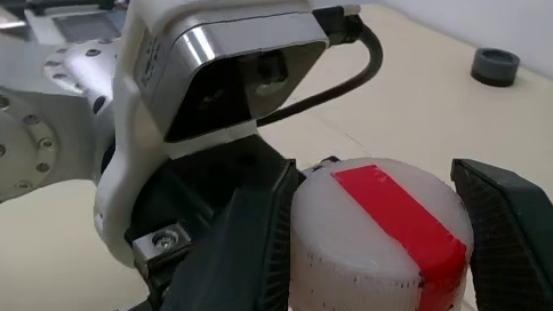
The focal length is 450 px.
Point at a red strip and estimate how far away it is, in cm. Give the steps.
Pixel: (401, 217)
Edges: (374, 165), (450, 304)
Apparent size = √((450 - 374)² + (304 - 165)²) = 158 px
Real size ≈ 3.2 cm
Distance = focal length · real size / apparent size = 450 · 3.2 / 158 = 9.1 cm
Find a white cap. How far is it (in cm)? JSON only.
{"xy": [382, 232], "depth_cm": 8.4}
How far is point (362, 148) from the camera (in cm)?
46.7
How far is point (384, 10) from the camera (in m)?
0.925
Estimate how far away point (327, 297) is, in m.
0.082
